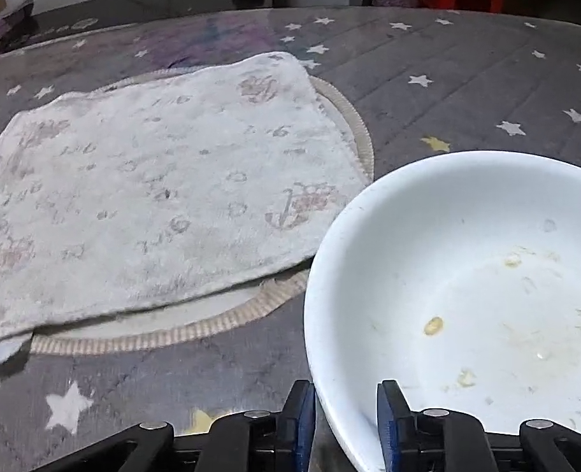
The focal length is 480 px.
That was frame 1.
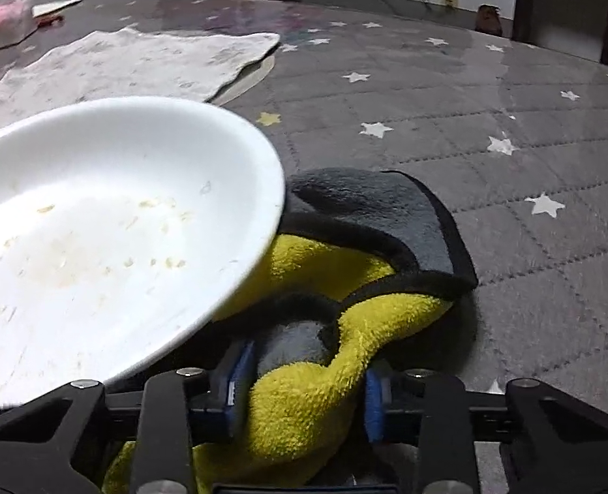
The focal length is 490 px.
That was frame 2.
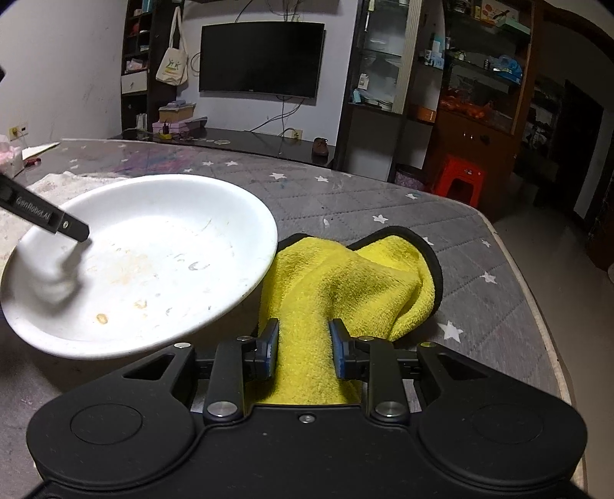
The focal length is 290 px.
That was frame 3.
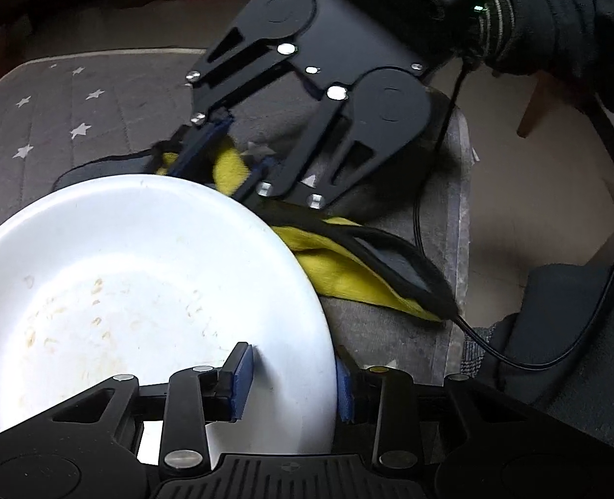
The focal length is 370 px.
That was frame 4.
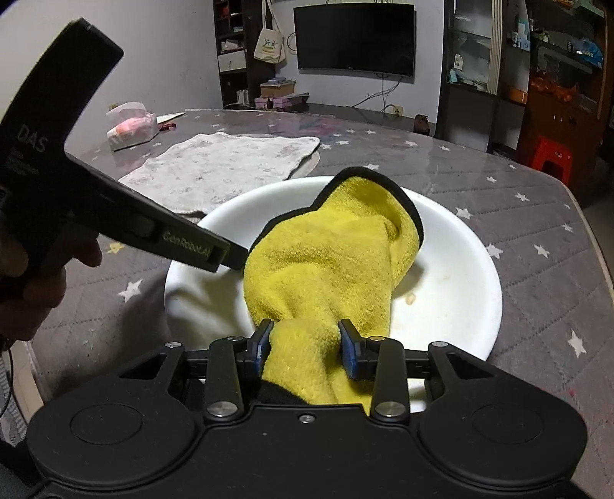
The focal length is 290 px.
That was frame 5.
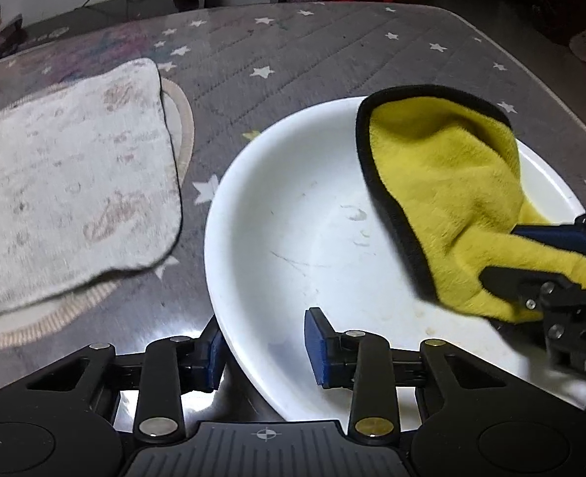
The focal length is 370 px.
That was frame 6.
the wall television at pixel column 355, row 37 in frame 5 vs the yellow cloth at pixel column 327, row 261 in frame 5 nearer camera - The yellow cloth.
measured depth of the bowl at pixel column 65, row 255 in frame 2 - 232 mm.
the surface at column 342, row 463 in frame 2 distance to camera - 152 mm.
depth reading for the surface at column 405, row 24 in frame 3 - 1272 mm.
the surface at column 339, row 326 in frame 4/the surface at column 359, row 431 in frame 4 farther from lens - The surface at column 339, row 326 in frame 4.
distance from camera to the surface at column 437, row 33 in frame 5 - 1453 mm.
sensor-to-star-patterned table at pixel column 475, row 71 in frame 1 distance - 426 mm.
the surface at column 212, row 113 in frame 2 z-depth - 245 mm.
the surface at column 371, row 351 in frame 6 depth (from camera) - 94 mm.
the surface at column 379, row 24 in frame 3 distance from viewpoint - 1322 mm.
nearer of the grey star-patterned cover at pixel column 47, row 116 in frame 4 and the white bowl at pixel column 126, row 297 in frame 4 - The white bowl.
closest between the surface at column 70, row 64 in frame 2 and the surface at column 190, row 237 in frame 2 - The surface at column 190, row 237 in frame 2.
